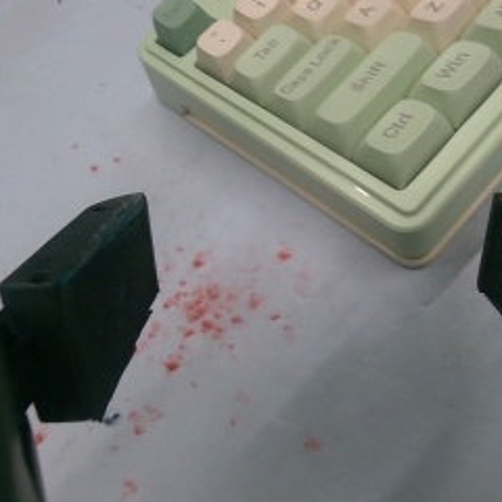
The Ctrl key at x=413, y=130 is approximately 2.2 centimeters in width.
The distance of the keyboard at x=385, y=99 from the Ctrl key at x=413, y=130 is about 1.6 centimeters.
